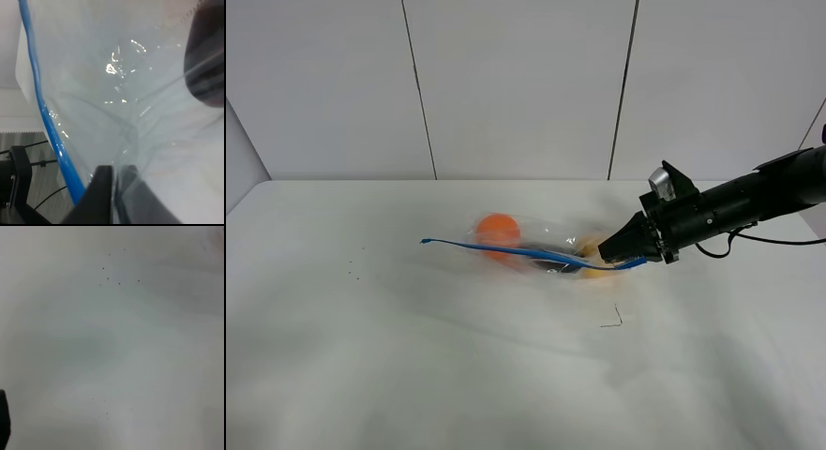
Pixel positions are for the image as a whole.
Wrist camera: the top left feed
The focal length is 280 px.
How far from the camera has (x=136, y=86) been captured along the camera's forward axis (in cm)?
35.9

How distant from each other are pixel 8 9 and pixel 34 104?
338 mm

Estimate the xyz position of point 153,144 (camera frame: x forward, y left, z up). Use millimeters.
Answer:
(324, -48, -37)

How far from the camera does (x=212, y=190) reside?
0.250 metres

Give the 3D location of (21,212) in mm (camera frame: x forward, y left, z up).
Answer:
(591, 190, -210)

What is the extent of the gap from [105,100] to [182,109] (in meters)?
0.141

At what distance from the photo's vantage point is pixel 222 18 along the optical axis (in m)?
0.242

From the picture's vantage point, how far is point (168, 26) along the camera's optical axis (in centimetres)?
32.4

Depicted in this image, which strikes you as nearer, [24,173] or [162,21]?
[162,21]

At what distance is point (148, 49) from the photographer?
347 millimetres

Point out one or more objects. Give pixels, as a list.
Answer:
- blue strip (48, 121)

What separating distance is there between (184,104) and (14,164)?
1.415 feet

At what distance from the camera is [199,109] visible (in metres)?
0.276

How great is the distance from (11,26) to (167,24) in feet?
2.277

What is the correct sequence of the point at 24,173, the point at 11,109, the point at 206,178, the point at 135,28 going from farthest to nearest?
the point at 11,109 > the point at 24,173 > the point at 135,28 > the point at 206,178

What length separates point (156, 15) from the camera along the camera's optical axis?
334mm

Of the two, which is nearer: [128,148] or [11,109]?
[128,148]

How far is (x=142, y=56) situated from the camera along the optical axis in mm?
354
